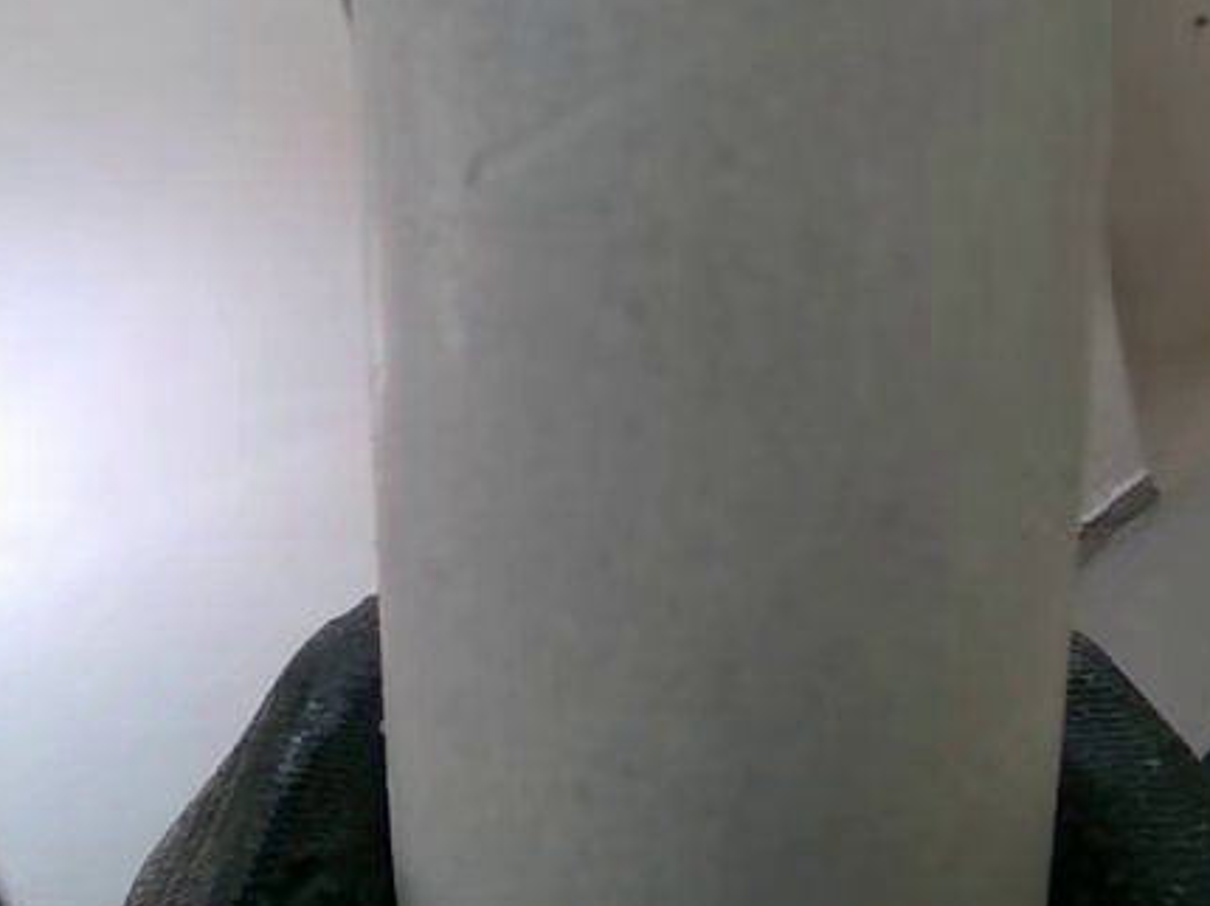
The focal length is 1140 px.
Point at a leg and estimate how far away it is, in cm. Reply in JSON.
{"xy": [710, 468], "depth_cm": 5.1}
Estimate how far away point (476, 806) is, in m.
0.06
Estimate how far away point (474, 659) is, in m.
0.06
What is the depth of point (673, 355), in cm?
5.1
